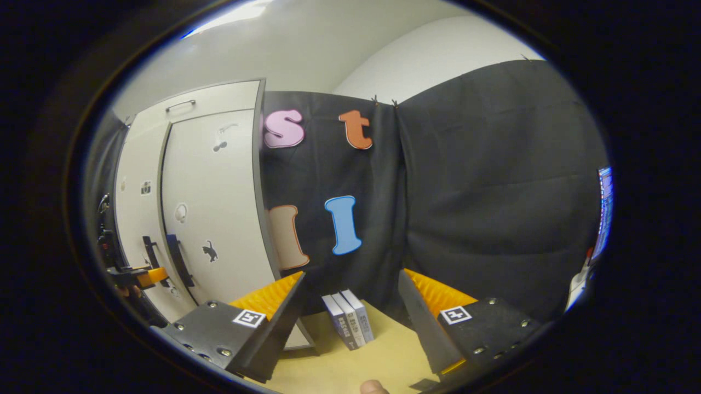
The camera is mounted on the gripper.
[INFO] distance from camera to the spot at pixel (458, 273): 25 in
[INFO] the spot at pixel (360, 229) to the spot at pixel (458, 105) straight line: 34 in
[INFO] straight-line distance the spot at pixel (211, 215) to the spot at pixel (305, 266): 22 in
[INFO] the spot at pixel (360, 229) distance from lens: 34 in
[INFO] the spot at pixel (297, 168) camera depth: 29 in
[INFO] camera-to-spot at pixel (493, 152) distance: 20 in
